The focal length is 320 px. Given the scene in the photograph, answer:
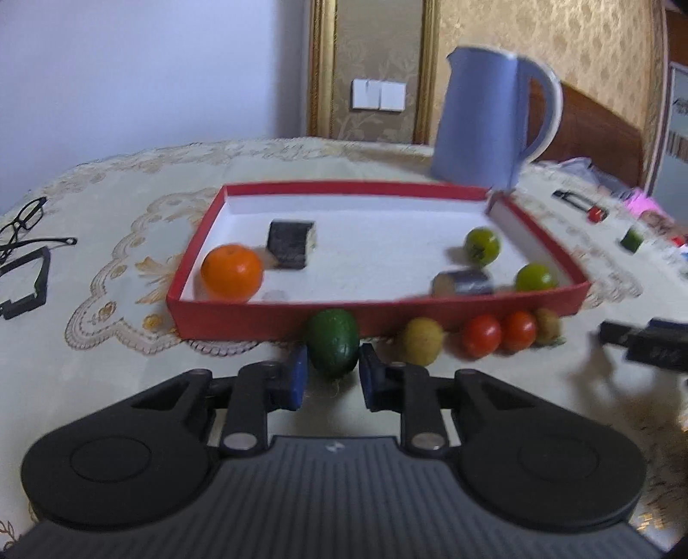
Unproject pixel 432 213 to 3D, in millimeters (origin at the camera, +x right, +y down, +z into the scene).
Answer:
(110, -67, 349)

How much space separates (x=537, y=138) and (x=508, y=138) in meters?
0.047

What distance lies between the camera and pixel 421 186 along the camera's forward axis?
1.111 ft

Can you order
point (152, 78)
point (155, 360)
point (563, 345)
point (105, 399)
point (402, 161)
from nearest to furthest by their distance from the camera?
point (105, 399), point (155, 360), point (563, 345), point (402, 161), point (152, 78)

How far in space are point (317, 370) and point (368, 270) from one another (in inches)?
4.54

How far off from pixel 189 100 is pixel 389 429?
969 millimetres

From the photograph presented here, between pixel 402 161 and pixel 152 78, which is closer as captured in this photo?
pixel 402 161

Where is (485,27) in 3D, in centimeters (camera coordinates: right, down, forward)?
(55.5, -91.2, 83.4)

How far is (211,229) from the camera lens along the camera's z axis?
26.2 centimetres

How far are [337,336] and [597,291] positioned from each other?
0.929 feet

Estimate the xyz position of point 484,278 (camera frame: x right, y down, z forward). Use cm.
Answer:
(9.7, 0.4, 19.4)

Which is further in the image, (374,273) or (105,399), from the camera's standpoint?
(374,273)

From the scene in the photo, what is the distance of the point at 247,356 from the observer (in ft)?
0.583

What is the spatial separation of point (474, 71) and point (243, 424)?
0.495 meters

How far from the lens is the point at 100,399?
136 mm

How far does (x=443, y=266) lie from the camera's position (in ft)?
0.870

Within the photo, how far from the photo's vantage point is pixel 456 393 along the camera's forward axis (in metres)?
0.089

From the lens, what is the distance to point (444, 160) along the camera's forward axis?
1.512 feet

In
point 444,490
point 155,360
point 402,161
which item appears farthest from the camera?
point 402,161

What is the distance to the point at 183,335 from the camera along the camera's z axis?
18.0 cm

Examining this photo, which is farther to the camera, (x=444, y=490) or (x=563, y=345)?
(x=563, y=345)

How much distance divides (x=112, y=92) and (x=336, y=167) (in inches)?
30.82

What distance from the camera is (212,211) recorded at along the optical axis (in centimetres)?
26.8
